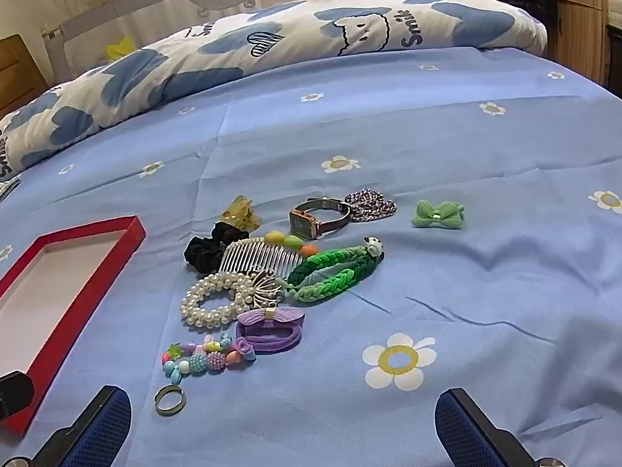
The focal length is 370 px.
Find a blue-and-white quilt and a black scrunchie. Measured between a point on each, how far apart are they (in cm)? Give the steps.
Blue-and-white quilt: at (201, 58), depth ≈ 82.5 cm
Black scrunchie: at (204, 252), depth ≈ 34.0 cm
Difference across the image ≈ 58.3 cm
Depth difference = 82.5 - 34.0 = 48.5 cm
Straight-line distance = √(difference across the image² + depth difference²) = √(58.3² + 48.5²) = 75.8 cm
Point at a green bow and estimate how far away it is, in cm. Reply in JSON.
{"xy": [449, 214], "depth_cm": 29.8}
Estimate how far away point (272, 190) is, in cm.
43.2
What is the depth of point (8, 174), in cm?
86.9
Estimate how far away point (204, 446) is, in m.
0.21
